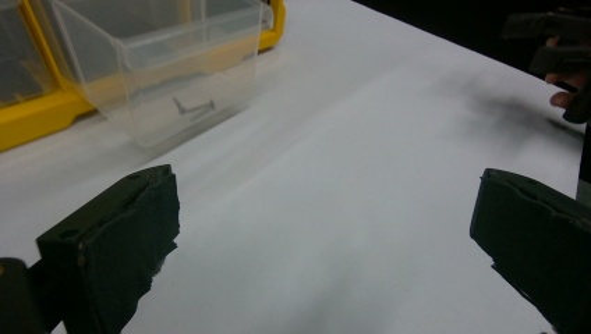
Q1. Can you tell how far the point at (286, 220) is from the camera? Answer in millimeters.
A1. 221

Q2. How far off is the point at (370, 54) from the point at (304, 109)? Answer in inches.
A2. 7.4

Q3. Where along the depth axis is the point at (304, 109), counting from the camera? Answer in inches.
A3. 12.6

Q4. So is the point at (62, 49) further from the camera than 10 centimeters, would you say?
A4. yes

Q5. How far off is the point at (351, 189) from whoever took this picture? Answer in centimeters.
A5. 25.4

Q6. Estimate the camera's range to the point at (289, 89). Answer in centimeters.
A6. 34.1

